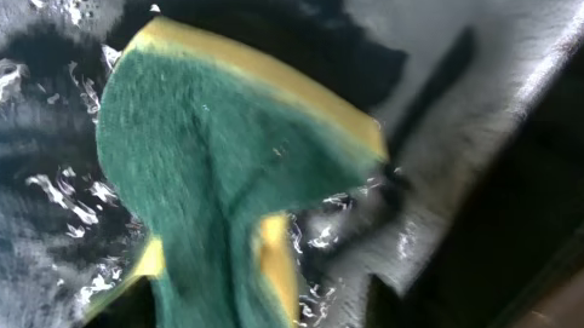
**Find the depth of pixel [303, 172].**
9.1cm.

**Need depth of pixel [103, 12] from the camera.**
10.1cm.

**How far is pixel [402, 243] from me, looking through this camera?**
14.1cm.

